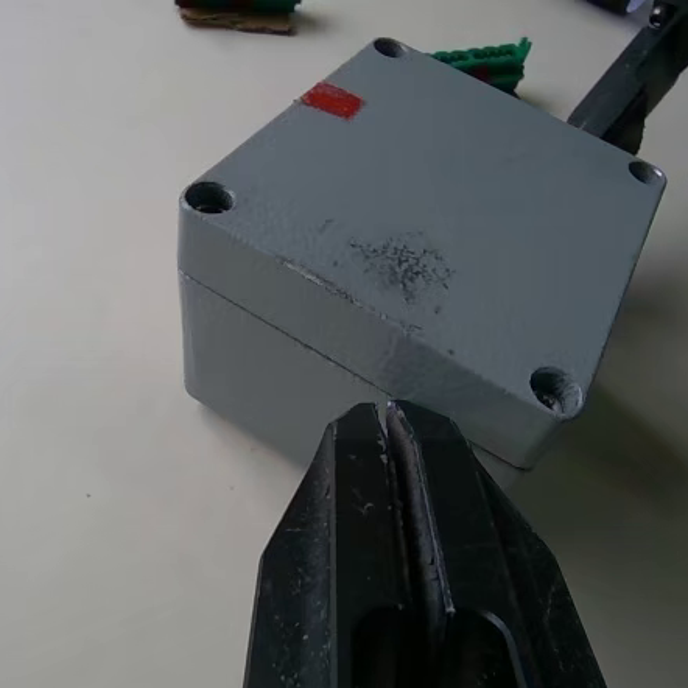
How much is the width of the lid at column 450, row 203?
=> Maybe 6.9 cm.
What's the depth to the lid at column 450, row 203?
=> The lid at column 450, row 203 sits about 11.0 cm away.
